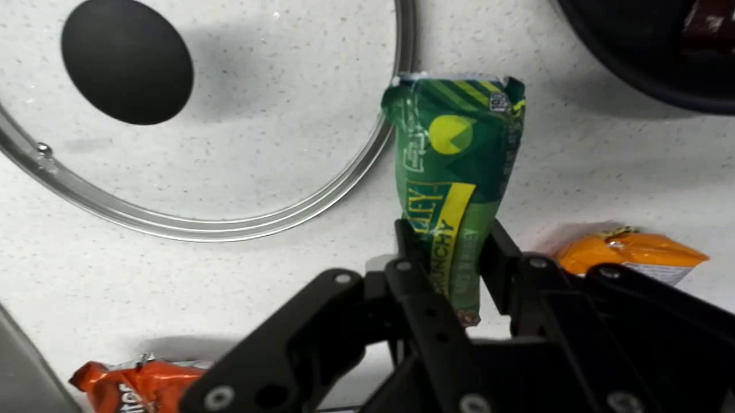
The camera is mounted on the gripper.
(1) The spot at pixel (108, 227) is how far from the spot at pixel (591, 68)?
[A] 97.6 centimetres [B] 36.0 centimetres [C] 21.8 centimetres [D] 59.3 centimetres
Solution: B
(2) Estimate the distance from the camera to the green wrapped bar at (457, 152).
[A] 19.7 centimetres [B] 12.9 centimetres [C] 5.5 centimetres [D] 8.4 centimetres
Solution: B
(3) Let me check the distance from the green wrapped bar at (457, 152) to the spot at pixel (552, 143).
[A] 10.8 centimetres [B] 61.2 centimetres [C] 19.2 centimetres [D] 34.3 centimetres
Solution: C
